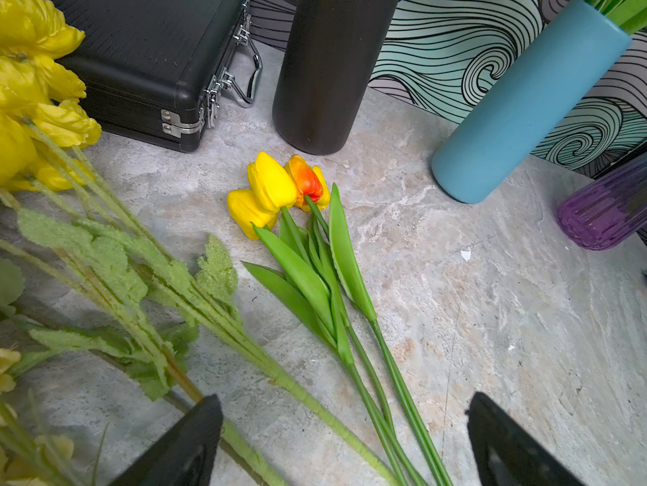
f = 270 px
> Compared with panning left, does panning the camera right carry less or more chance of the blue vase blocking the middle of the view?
More.
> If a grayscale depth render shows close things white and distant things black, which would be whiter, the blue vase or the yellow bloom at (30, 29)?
The yellow bloom.
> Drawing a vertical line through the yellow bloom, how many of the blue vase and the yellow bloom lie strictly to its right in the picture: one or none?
One.
